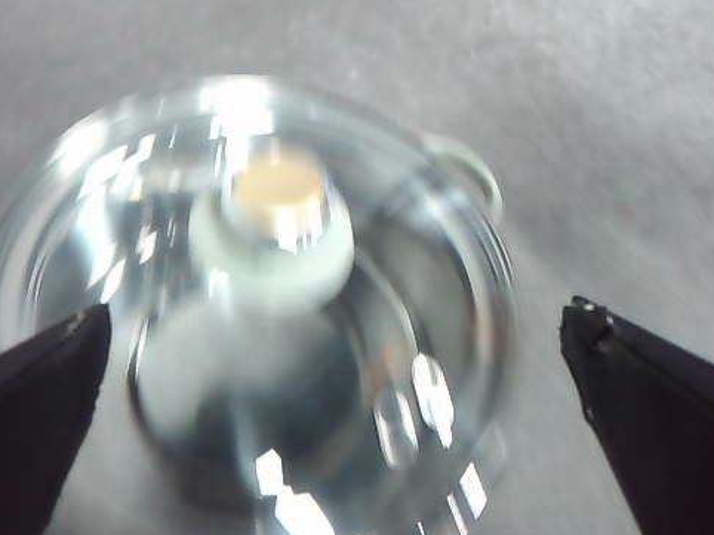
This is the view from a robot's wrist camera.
Operator: Checking alignment with the lid near (301, 277): does the arm go left or right?
Robot: My answer: left.
Operator: Along the viewing direction, how far away is the lid near (301, 277)? (in m)
Robot: Estimated at 0.287 m.
